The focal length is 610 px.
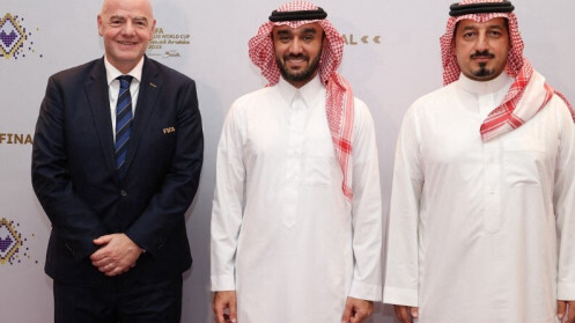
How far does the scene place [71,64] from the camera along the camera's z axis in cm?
305

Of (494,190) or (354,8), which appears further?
(354,8)

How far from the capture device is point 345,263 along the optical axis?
7.42ft

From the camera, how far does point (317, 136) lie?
2285mm

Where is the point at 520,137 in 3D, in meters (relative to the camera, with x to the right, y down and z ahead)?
(0.83, -0.09, 2.17)

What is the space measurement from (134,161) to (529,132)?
4.82 ft

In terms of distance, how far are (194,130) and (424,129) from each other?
0.90 m

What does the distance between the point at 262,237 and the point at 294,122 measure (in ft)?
1.48

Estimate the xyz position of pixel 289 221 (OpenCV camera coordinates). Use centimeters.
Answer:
(1, 22, 225)

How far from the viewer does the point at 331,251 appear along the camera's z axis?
225 centimetres

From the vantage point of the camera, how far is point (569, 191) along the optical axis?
2.18 meters

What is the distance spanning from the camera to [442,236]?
2.21 meters

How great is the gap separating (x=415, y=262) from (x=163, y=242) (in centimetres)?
97

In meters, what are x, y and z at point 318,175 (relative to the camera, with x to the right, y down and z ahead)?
(0.12, 0.05, 2.26)

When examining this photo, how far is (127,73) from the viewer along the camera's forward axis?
8.10ft

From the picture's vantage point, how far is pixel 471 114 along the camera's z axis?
225 centimetres

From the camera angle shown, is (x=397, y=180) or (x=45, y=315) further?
(x=45, y=315)

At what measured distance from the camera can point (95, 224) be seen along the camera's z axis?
2322 millimetres

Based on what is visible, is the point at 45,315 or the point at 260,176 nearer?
the point at 260,176

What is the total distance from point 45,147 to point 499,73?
1.72m

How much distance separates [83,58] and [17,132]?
0.51 m
